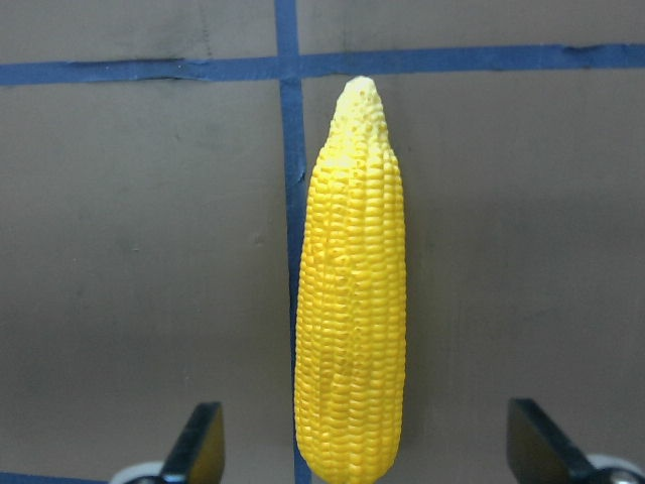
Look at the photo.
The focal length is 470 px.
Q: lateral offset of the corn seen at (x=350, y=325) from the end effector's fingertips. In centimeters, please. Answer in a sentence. The lateral move that lines the hand up with the corn is 0.2 centimeters left.
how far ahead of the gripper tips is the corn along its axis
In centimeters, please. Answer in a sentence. Along the gripper's pointing direction, the corn lies ahead of the fingertips by 3.6 centimeters.
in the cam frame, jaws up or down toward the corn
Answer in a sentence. To aim directly at the corn, the end effector must shift, in its own camera frame, up.
